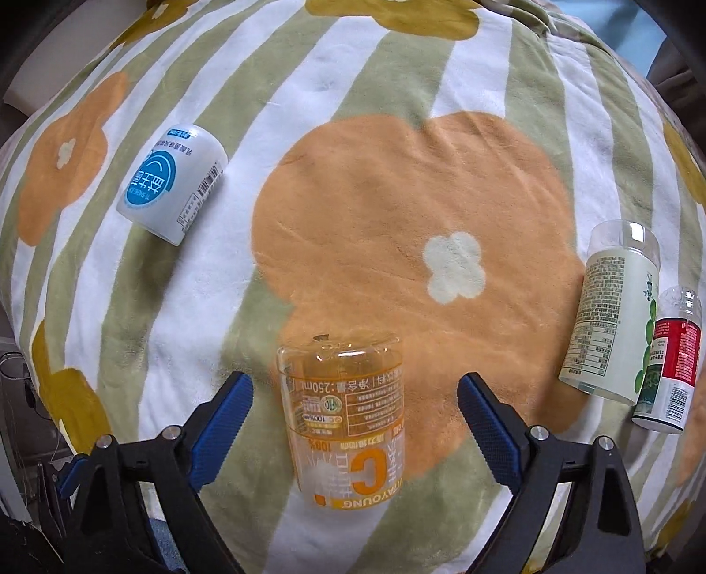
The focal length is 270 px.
**As seen in the photo, which lies farther from the camera: the flowered blanket at (x=419, y=198) or the orange printed label at (x=347, y=419)?**
The flowered blanket.

**What's the distance to the blue round label at (x=152, y=180) from the camera position? Give it in cm.**
Approximately 12.2 cm.

**What depth would a depth sensor at the camera report for the spot at (x=486, y=361)? Give it in cm.**
Approximately 14.7 cm.

**At what distance from the camera does the spot at (x=224, y=211) appear? Give it in cm.**
Approximately 17.2 cm.

